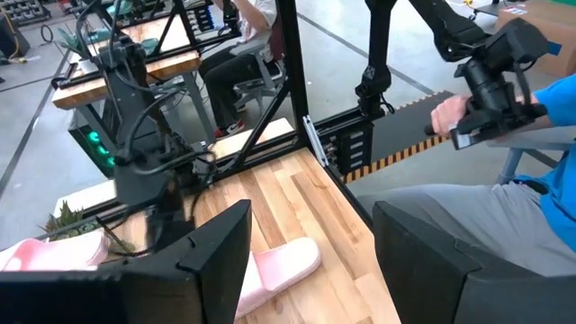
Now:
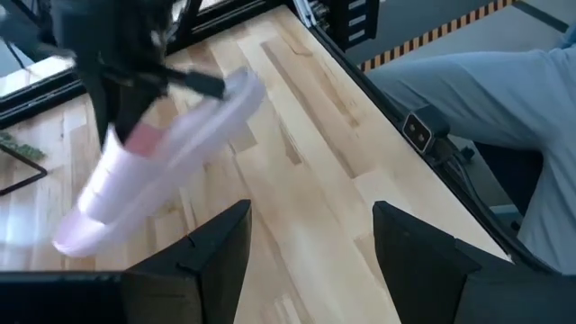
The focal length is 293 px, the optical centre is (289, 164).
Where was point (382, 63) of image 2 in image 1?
[377, 168]
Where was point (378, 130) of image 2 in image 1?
[370, 246]
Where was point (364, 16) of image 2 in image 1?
[361, 152]
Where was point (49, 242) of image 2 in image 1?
hidden
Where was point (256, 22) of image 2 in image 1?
[287, 158]
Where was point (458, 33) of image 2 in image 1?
[441, 146]
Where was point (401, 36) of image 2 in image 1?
[393, 146]
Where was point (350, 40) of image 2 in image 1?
[352, 166]
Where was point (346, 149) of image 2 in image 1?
[350, 259]
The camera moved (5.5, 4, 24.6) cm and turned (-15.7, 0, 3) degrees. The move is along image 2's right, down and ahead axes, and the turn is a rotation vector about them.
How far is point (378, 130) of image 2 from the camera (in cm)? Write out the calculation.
Match in image 1: (370, 246)
Lens distortion: small
Without the rotation = (370, 246) rotated by (15.7, 0, -3) degrees = (369, 160)
Parallax in y = 160 - 130 = 30 px
Pixels from centre = 160 - 164 = -4 px
Depth = (focal length × move down - pixels from centre × move ahead) / parallax = (293 × 4 - (-4) × 24.6) / 30 = (1172 - (-98.4)) / 30 = 1270.4 / 30 = 42.3 cm
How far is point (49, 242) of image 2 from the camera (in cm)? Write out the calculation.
Match in image 1: hidden, so can't triangulate
Depth ≈ 41.8 cm
